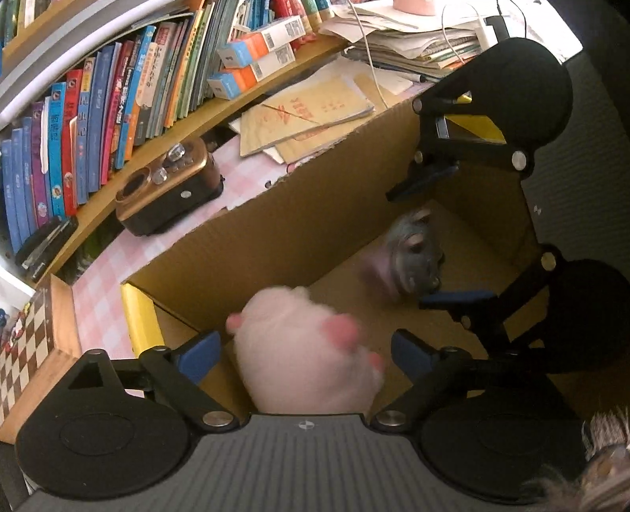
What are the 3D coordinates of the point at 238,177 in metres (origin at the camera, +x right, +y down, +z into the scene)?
(-0.094, -0.099, 0.353)

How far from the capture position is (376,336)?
0.684 feet

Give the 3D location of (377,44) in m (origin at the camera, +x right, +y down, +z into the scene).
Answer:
(0.099, -0.323, 0.362)

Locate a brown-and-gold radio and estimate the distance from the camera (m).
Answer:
(169, 185), 0.295 m

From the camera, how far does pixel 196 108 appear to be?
1.404ft

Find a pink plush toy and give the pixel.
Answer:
[307,348]

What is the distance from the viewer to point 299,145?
0.350 m

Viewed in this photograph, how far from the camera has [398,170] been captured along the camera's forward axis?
0.663 feet

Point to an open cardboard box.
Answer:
(252, 236)

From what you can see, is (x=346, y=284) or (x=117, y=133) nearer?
(x=346, y=284)

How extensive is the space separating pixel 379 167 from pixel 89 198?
1.490ft

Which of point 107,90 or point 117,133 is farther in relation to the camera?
point 117,133

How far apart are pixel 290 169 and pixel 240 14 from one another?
320 millimetres

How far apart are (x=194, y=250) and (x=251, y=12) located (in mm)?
470

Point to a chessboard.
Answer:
(22, 348)

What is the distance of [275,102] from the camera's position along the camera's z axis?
0.414 m

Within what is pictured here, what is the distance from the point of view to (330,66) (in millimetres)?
445

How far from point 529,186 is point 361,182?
118 mm

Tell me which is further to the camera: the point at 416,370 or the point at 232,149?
the point at 232,149

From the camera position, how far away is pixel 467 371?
79 mm

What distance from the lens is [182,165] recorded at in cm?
30.6
